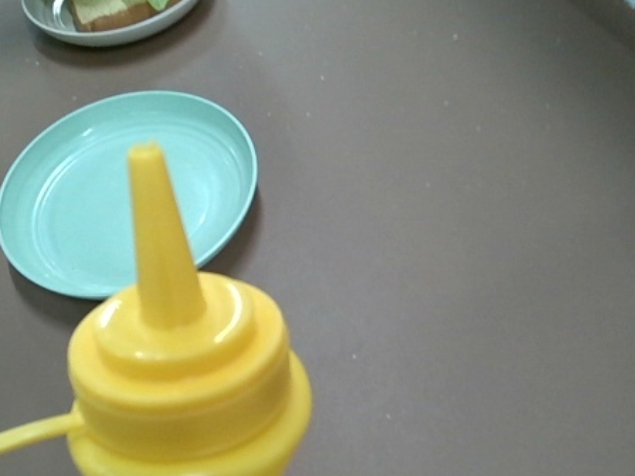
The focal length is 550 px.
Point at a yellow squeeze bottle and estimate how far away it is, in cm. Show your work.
Location: (189, 377)
Edges: (70, 366), (301, 439)
Size in pixels = sqrt((301 - 70)^2 + (439 - 366)^2) = 242 px
Actual size: about 4.2 cm
Distance = focal length * actual size / size in pixels = 550 * 4.2 / 242 = 9.5 cm
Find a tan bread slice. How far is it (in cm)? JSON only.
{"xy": [109, 2], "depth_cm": 53.1}
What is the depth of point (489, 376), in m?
0.328
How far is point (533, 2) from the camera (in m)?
0.493
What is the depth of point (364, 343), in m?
0.347
